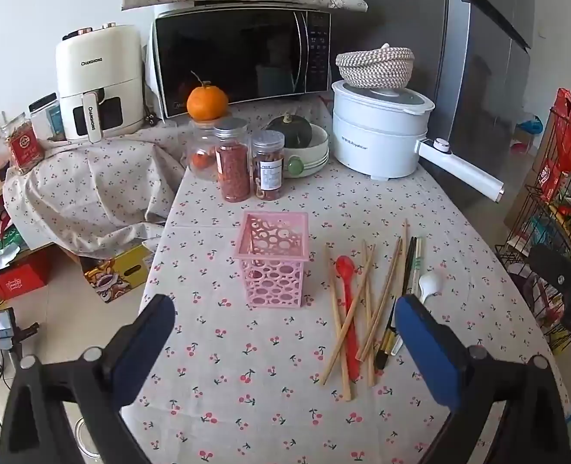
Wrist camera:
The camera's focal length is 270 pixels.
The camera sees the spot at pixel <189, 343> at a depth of 28.8 centimetres.
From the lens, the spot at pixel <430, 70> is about 52.6 centimetres away.
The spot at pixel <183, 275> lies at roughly 36.4 centimetres from the camera.
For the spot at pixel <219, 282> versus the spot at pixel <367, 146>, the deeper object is the spot at pixel <367, 146>.
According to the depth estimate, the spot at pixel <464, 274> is 35.9 centimetres from the camera.
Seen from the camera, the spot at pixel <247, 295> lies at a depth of 31.7 centimetres.
